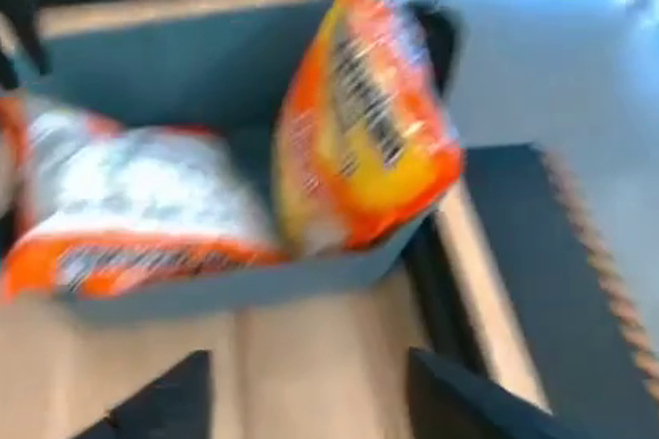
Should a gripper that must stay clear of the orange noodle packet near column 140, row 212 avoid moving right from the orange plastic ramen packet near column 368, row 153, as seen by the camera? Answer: No
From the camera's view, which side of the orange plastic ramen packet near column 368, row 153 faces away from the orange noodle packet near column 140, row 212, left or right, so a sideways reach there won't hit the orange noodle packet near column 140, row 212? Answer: Right
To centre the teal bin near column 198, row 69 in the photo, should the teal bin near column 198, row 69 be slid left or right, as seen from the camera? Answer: Right
